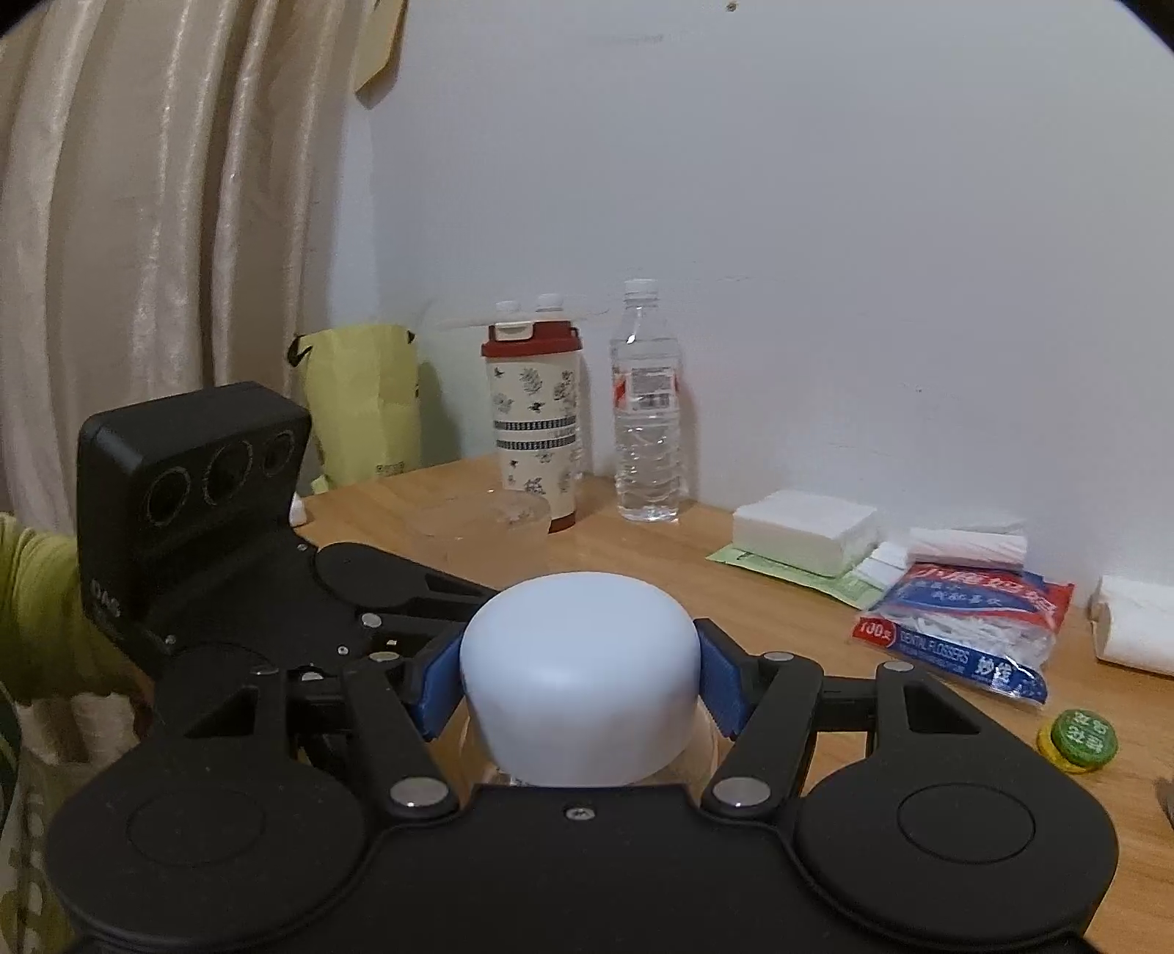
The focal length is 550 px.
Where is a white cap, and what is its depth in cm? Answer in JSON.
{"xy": [580, 689], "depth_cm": 10.8}
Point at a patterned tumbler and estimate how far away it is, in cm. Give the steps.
Pixel: (536, 433)
Endpoints: (493, 425), (579, 425)
Size in the image = 579 - 493 = 86 px
Actual size ≈ 7.5 cm
Distance from the camera = focal length × actual size / size in the image = 550 × 7.5 / 86 = 48.0 cm
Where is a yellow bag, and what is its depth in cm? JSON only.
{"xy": [360, 405], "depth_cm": 71.8}
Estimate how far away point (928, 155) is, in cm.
28.1
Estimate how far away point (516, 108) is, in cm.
60.0
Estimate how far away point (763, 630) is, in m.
0.318
